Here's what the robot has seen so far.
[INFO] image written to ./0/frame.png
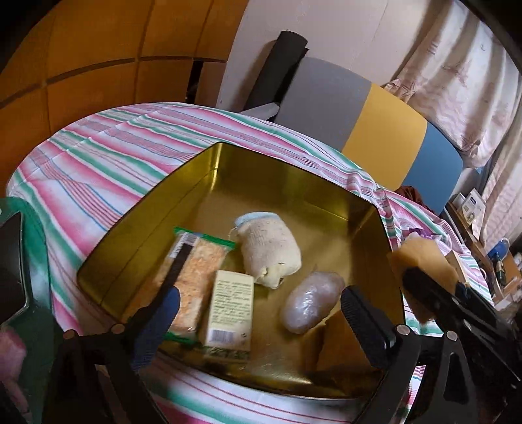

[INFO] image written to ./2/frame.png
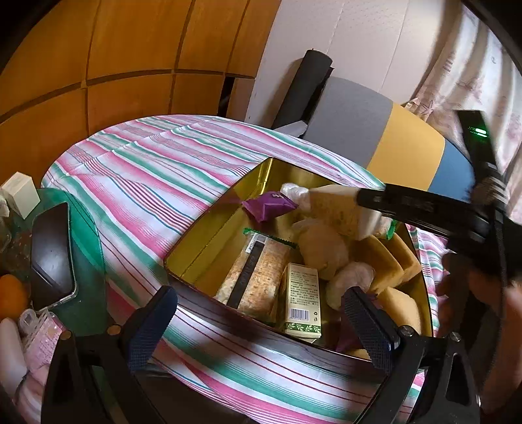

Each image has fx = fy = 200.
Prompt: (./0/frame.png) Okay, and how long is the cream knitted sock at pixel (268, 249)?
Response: 77 millimetres.

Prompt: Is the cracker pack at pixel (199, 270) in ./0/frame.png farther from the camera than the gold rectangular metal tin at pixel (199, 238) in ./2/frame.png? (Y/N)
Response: N.

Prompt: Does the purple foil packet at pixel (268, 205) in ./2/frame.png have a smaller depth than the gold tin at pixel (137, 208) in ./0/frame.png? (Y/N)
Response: N.

